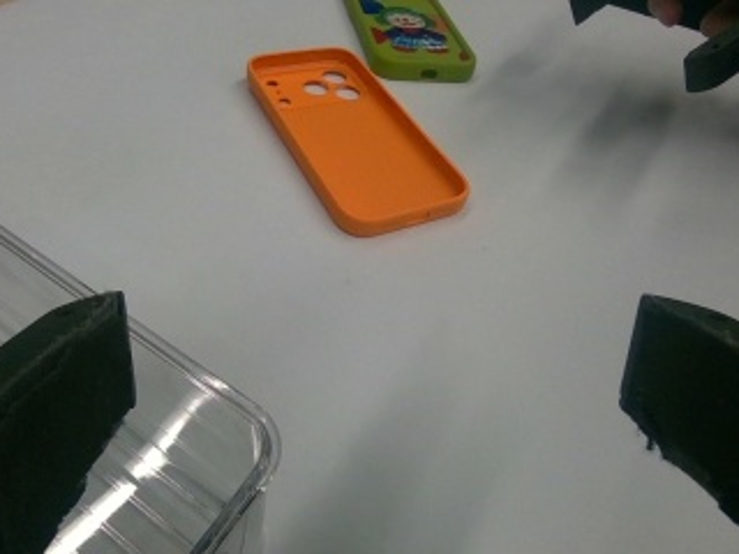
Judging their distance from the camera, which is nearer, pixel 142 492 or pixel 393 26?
pixel 142 492

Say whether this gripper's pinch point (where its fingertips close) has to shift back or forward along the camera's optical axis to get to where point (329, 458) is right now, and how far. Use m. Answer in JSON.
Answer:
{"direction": "forward", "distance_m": 0.058}

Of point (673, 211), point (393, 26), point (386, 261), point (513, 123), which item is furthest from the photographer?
point (393, 26)

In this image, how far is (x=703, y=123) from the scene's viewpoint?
37.6 cm

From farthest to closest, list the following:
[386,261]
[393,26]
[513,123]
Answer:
[393,26]
[513,123]
[386,261]

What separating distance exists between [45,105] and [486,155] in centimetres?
25.4

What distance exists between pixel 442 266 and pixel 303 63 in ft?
0.598

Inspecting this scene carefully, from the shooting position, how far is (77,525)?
0.144m

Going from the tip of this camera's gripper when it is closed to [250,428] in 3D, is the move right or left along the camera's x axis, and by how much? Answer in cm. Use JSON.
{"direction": "left", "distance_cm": 4.3}

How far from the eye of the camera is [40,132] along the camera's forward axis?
0.250 meters

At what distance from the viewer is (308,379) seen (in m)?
0.189

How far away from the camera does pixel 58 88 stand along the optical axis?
27.8 centimetres

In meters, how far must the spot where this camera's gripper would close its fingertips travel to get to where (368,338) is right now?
0.094

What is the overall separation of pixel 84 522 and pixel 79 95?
0.779ft

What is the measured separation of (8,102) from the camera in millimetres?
262

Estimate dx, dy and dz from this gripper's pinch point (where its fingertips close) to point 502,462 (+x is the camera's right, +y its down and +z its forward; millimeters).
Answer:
(46, 59, 69)

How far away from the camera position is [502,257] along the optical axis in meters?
0.250

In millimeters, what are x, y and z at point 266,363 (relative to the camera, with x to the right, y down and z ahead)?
(-40, 33, 190)

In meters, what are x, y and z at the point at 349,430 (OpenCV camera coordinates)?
(-0.007, 0.055, 0.179)

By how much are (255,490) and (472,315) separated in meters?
0.116

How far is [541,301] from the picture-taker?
0.236m

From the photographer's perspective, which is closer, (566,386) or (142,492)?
(142,492)

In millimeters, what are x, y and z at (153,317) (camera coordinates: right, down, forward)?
(-86, 16, 194)

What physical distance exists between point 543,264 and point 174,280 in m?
0.174

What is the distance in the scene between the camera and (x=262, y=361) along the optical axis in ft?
0.625

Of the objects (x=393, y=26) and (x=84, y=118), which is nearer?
(x=84, y=118)

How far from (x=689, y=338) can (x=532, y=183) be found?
0.755 feet
